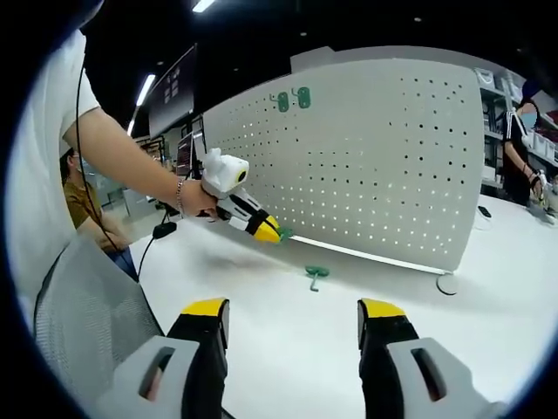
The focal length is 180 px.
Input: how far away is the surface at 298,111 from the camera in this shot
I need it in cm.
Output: 32.0 cm
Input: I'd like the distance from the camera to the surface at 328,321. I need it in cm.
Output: 22.3 cm
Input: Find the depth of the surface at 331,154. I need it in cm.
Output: 31.8 cm
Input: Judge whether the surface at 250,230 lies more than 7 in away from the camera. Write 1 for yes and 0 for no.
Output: 1
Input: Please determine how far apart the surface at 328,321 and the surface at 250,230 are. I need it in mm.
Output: 199 mm
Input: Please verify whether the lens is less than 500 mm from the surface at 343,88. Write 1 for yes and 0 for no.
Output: 1
